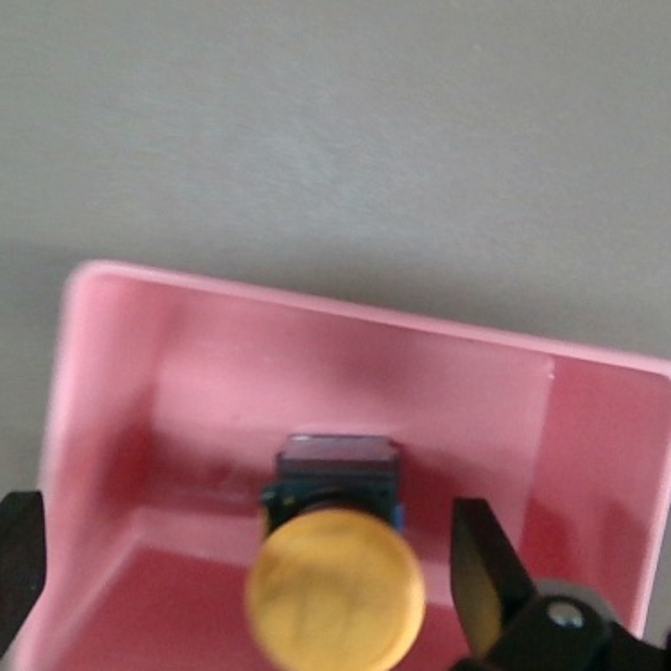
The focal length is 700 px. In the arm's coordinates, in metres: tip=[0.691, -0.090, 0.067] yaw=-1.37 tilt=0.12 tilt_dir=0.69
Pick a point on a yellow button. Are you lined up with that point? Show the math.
Yellow button: at (335, 596)
Spot straight below the gripper: (271, 457)
Offset right in the picture: about 0.020 m
Offset up in the picture: about -0.013 m
Picture right, in the arm's axes = (cos(yaw), sin(yaw)) = (cos(-1.37), sin(-1.37)) = (0.199, -0.980)
Picture up, in the arm's axes = (-sin(yaw), cos(yaw)) = (0.980, 0.199)
Move = offset right * picture right + offset up * picture up = 0.020 * (0.199, -0.980) + (-0.013) * (0.980, 0.199) = (-0.009, -0.022) m
New position = tip + move = (0.691, -0.090) + (-0.009, -0.022) = (0.682, -0.112) m
Length of the move = sqrt((-0.009)^2 + (-0.022)^2) = 0.024 m
Lined up (within 0.02 m)? 0.024 >= 0.02, so no
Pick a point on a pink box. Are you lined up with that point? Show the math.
Pink box: at (598, 419)
Spot straight below the gripper: (271, 457)
Offset right in the picture: about 0.095 m
Offset up in the picture: about 0.013 m
Picture right, in the arm's axes = (cos(yaw), sin(yaw)) = (cos(-1.37), sin(-1.37)) = (0.199, -0.980)
Picture up, in the arm's axes = (-sin(yaw), cos(yaw)) = (0.980, 0.199)
Move = offset right * picture right + offset up * picture up = 0.095 * (0.199, -0.980) + 0.013 * (0.980, 0.199) = (0.032, -0.091) m
New position = tip + move = (0.691, -0.090) + (0.032, -0.091) = (0.723, -0.181) m
Length of the move = sqrt(0.032^2 + (-0.091)^2) = 0.096 m
Lined up (within 0.02 m)? 0.096 >= 0.02, so no
